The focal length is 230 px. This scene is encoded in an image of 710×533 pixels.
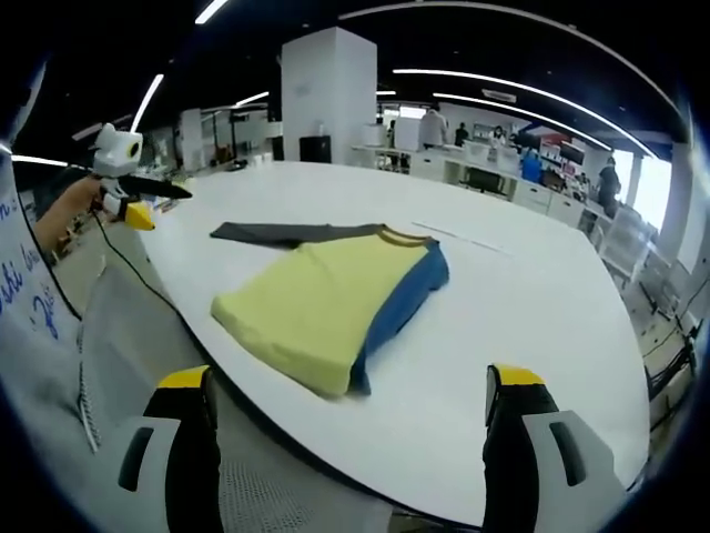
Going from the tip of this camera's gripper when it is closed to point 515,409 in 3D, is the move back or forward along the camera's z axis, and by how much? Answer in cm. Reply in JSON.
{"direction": "back", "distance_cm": 6.8}

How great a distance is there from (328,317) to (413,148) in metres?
2.52

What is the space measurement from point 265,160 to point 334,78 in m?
1.74

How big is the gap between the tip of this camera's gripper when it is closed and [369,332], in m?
0.14

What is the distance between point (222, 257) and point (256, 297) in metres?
0.20

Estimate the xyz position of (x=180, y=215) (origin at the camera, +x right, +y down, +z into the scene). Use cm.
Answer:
(-68.2, -20.5, 74.7)

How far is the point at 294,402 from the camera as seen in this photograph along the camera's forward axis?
8.95 inches

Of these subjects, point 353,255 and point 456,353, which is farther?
point 353,255

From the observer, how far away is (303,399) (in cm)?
23.2

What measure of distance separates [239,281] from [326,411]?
0.29 meters

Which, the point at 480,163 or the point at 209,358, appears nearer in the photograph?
the point at 209,358

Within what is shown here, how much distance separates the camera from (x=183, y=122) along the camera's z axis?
420.4 centimetres

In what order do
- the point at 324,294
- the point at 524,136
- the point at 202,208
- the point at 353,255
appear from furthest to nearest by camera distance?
the point at 524,136 > the point at 202,208 > the point at 353,255 > the point at 324,294

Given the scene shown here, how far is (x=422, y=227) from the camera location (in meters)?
0.61

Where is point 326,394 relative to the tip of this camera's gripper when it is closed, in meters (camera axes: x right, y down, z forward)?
(-0.038, 0.090, 0.111)

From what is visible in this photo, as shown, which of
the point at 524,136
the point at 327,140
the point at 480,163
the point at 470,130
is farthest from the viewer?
the point at 470,130

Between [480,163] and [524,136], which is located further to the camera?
[524,136]

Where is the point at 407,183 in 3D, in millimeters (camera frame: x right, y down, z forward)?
(262, -380, 1004)

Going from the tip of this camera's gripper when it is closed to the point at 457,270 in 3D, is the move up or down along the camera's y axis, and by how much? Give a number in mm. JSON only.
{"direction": "up", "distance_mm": 49}

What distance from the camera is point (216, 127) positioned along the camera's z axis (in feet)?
16.13

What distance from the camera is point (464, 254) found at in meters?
0.49

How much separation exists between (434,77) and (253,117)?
16.306ft

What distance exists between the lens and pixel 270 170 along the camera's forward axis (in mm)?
1342

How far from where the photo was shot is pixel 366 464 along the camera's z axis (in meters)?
0.17

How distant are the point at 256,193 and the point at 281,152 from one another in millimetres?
2993

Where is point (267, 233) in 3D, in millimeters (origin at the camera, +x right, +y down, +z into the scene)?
(-209, -85, 567)

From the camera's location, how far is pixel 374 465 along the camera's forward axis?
0.547ft
